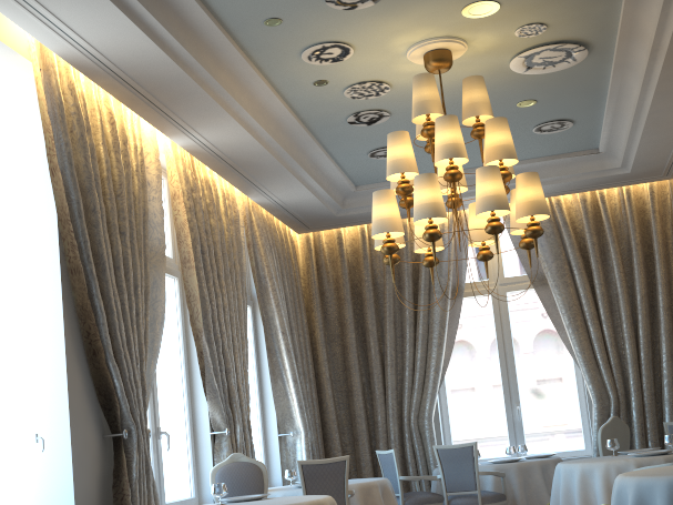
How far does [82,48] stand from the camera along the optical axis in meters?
6.81

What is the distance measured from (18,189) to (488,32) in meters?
3.83

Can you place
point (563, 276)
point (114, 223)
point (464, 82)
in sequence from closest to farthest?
point (114, 223) → point (464, 82) → point (563, 276)

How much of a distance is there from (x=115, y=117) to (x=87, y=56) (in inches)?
41.4

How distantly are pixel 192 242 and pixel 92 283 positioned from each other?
7.89 ft

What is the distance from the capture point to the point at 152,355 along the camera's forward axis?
796 cm

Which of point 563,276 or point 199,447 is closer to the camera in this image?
point 199,447

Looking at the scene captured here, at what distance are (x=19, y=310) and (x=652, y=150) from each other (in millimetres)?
7142

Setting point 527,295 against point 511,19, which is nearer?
point 511,19

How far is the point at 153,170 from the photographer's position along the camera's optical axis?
8728mm

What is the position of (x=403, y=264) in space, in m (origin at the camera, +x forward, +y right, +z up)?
(12.91, 0.87, -0.16)

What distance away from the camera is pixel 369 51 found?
807 centimetres

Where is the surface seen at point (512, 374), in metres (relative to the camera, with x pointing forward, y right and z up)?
(12.77, 2.29, -1.59)

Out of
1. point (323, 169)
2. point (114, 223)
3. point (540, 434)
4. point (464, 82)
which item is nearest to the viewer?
point (114, 223)

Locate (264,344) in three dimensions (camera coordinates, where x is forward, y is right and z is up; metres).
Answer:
(11.93, -0.88, -1.12)

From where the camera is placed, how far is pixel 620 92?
955 cm

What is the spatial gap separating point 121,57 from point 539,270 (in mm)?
7182

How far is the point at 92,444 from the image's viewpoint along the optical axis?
698 cm

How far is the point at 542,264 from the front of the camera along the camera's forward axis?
41.0 ft

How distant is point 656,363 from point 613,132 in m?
3.15

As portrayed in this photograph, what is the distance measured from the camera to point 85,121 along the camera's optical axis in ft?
24.3

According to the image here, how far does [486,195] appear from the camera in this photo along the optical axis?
7.23 m

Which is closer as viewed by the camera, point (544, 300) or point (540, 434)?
point (544, 300)
